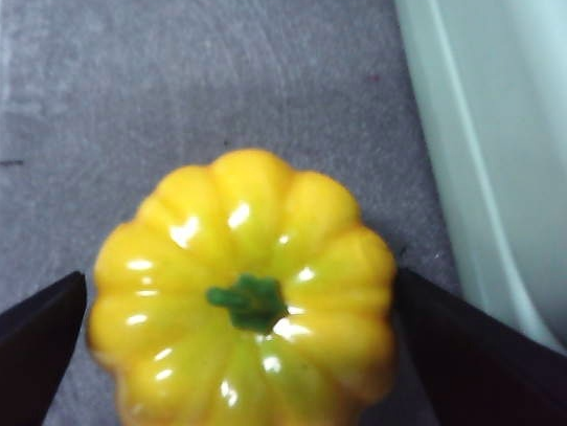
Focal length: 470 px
<question>Checking: how far is the pumpkin from my camera right now, in cm?</question>
<answer>10.4 cm</answer>
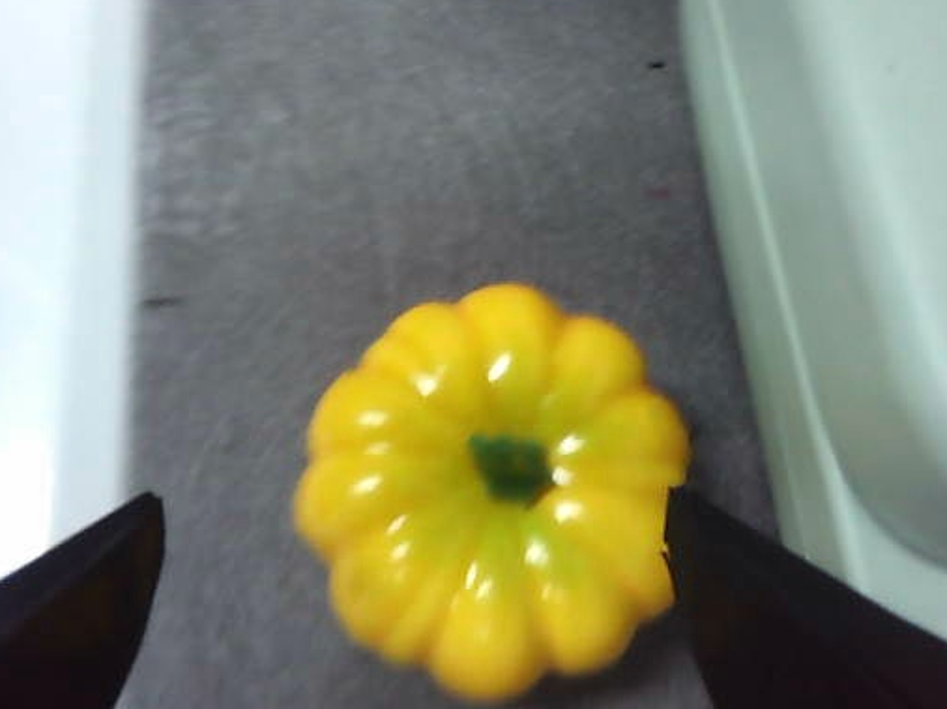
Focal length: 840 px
<question>Checking: how far is the pumpkin from my camera right now, in cm?</question>
<answer>15.6 cm</answer>
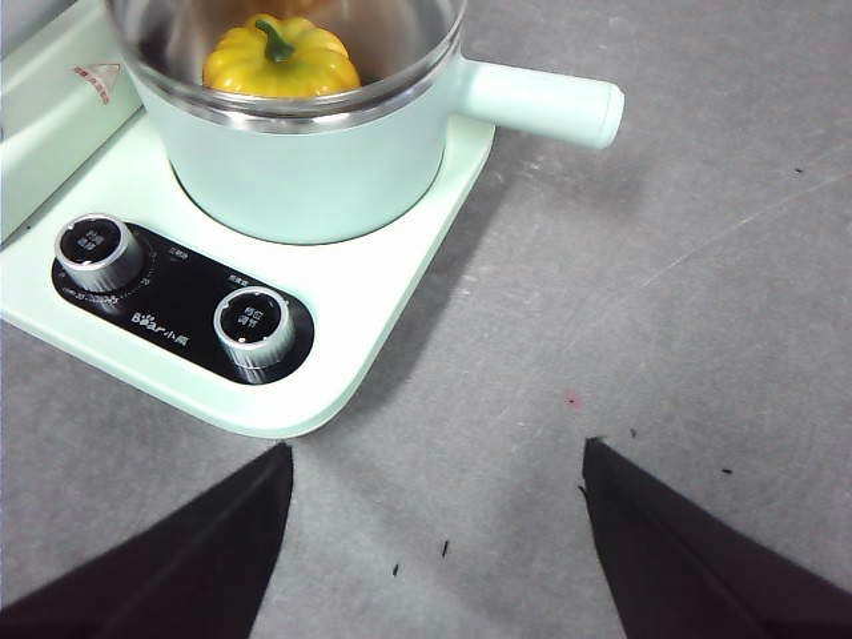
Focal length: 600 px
<question>Checking: how far is the pumpkin at pixel column 281, row 60 from my camera right now, in cm?</question>
<answer>30.1 cm</answer>
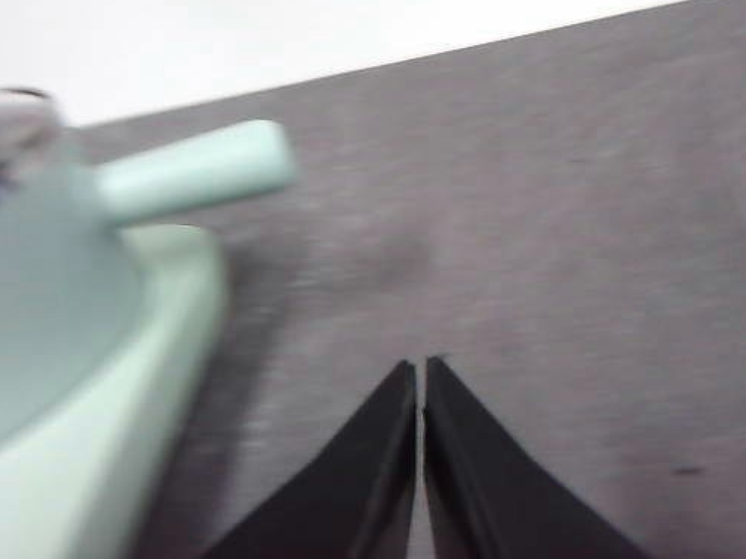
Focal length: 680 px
<question>Checking: how far is the steamer at pixel column 12, row 298 from my camera right now, in cm?</question>
<answer>24.4 cm</answer>
